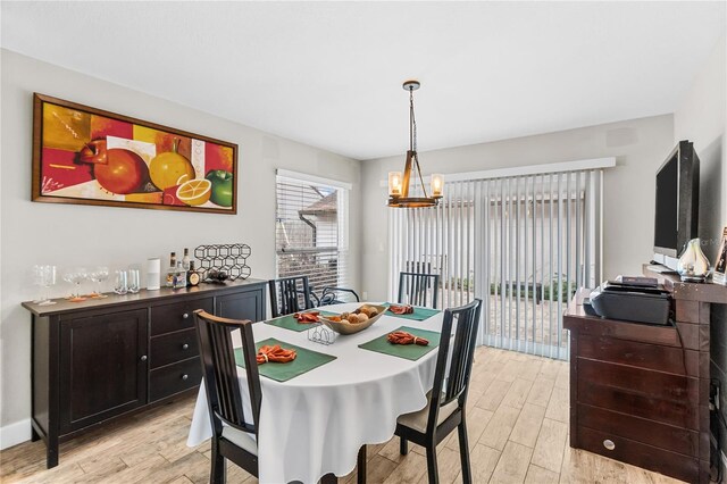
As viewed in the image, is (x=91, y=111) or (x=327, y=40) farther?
(x=91, y=111)

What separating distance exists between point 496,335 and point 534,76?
114 inches

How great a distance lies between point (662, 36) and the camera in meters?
2.07

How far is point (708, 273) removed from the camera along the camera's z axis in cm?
196

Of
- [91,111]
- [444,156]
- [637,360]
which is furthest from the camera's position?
[444,156]

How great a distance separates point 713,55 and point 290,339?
3176 mm

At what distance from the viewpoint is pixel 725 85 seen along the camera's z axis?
2.05m

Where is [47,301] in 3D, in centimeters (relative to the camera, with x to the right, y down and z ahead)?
(-206, 39, 227)

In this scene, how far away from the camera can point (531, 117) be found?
3.44 metres

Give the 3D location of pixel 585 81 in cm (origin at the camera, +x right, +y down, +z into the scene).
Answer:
(168, -122, 265)

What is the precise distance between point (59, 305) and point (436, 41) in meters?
2.85

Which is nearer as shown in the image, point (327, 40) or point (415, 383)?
point (415, 383)

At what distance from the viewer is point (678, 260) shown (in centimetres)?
211

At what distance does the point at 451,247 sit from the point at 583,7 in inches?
118

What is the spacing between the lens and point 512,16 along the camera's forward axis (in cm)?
187

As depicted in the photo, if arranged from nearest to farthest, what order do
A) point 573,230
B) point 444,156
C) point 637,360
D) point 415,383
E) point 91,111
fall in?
1. point 415,383
2. point 637,360
3. point 91,111
4. point 573,230
5. point 444,156

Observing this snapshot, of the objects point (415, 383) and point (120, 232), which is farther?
point (120, 232)

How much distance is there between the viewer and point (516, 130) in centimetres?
382

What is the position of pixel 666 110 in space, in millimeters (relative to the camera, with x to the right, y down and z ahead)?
(2815, -1220, 3246)

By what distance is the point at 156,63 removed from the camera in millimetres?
2389

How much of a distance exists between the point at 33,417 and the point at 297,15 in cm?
301

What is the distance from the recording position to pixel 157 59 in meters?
2.34

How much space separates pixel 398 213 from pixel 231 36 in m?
3.29
